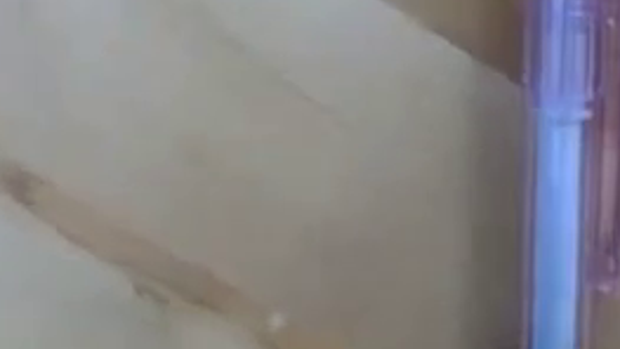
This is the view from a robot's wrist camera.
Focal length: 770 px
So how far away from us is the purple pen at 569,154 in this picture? 9.7 cm
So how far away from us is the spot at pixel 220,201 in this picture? 11.1 cm
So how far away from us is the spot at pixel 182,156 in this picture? 11.2 cm
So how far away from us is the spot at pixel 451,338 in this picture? 10.7 cm
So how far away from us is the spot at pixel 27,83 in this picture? 11.5 cm
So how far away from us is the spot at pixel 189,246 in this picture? 11.3 cm
